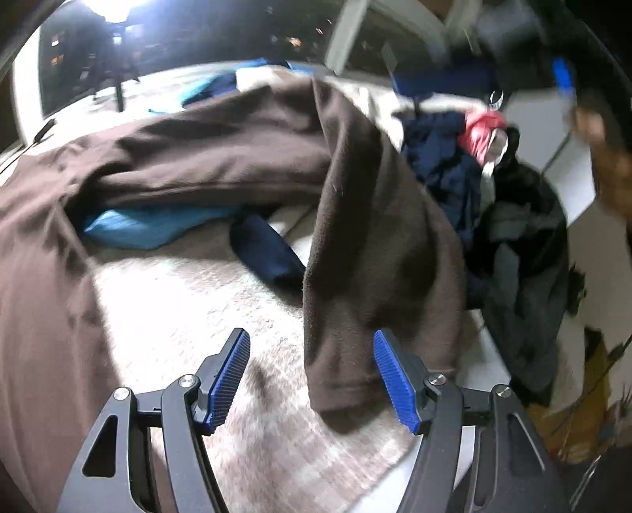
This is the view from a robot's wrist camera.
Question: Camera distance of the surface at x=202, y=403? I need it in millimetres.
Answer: 63 mm

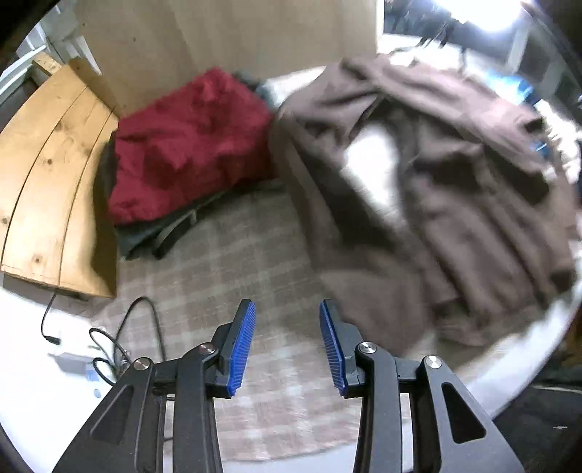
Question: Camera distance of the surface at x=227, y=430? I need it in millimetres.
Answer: 182 mm

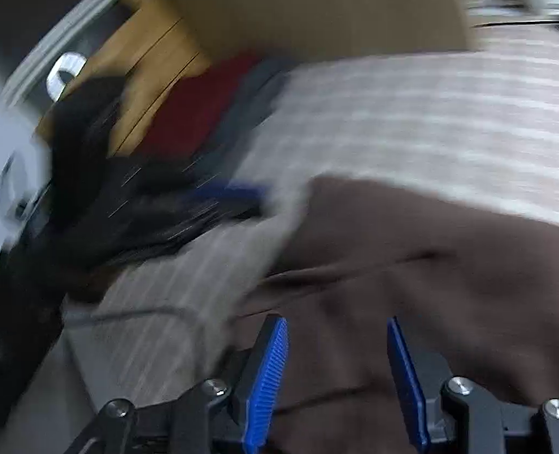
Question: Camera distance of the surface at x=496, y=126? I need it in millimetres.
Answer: 284 mm

